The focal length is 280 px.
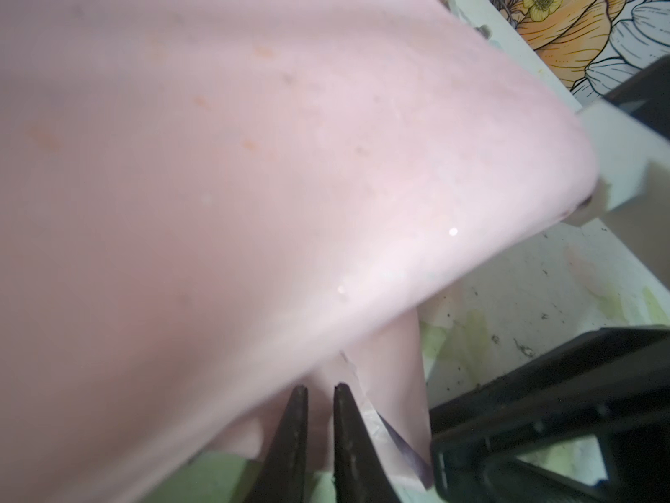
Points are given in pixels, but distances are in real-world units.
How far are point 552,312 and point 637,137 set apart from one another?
0.128 m

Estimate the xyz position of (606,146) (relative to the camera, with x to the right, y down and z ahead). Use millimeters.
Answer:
(84, -31, 91)

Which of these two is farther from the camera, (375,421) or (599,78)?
(599,78)

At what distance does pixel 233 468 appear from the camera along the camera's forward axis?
3.38 inches

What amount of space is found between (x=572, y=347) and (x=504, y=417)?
0.045 meters

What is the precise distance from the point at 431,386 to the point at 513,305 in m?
0.081

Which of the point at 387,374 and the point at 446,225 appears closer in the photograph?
the point at 446,225

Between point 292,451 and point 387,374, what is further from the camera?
point 387,374

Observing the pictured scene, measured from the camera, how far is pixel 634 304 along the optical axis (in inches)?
9.33

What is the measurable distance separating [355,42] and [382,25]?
0.044 ft

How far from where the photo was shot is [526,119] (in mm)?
68

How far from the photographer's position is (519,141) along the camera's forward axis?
0.063 m

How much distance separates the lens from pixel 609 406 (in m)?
0.076

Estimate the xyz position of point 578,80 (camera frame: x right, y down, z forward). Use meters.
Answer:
(0.390, -0.256, 0.463)

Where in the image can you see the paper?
(234, 173)

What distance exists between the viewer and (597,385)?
0.253ft

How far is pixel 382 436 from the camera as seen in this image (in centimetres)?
10.3

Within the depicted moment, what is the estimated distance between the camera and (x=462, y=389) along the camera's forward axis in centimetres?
13.3
